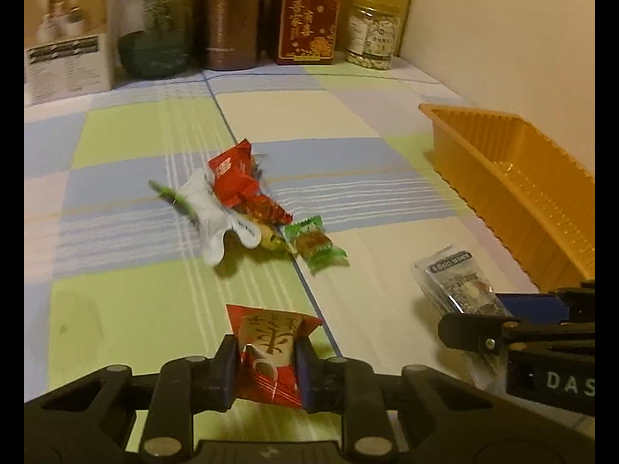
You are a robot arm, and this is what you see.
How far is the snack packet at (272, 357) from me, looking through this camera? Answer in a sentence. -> The snack packet at (272, 357) sits about 130 millimetres away.
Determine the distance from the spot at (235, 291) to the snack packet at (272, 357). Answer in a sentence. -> I'd say 110 millimetres.
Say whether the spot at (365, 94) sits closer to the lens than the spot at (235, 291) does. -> No.
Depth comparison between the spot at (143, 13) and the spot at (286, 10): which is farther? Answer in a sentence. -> That would be the spot at (286, 10).
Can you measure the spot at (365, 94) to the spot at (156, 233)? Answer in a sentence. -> The distance is about 406 millimetres.
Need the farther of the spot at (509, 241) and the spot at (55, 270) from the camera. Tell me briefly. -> the spot at (509, 241)
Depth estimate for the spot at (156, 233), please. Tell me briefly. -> About 259 millimetres.
